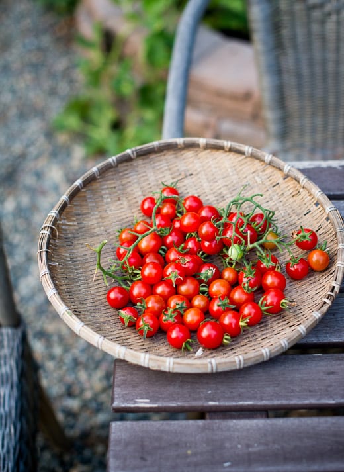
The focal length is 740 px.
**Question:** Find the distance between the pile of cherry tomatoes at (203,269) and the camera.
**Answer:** Its depth is about 0.718 metres.

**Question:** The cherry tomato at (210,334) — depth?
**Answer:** The camera is 0.640 metres from the cherry tomato at (210,334).

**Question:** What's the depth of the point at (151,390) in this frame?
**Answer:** It's about 0.631 metres away.

